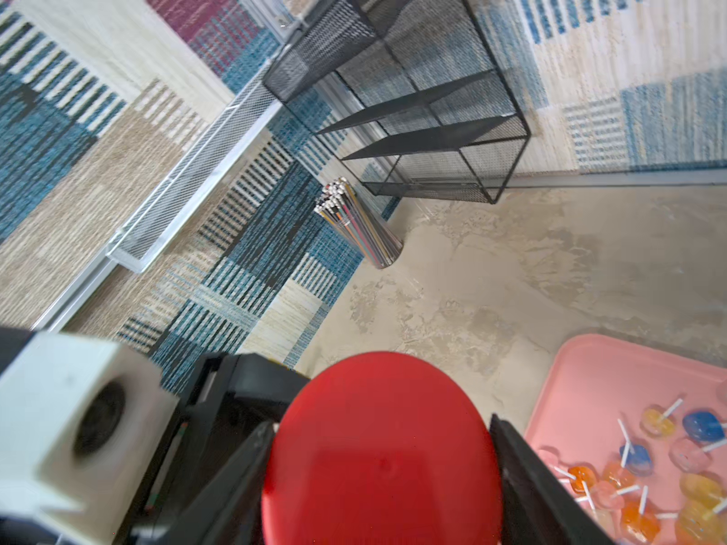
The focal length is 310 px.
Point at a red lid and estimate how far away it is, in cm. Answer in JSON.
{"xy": [384, 462], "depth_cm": 7.8}
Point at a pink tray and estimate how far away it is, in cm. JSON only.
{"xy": [611, 377], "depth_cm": 31.3}
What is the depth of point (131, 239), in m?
0.503
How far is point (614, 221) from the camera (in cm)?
40.1
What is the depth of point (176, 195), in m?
0.526
